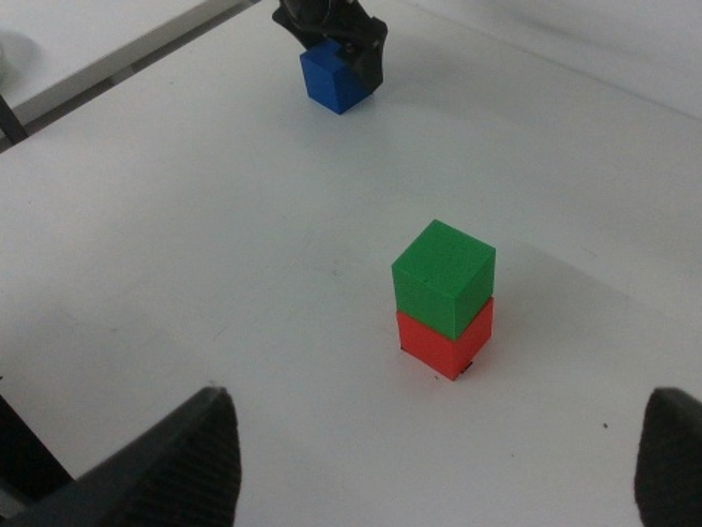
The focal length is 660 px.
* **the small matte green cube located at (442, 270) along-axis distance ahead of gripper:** 30 cm
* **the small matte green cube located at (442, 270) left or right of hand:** right
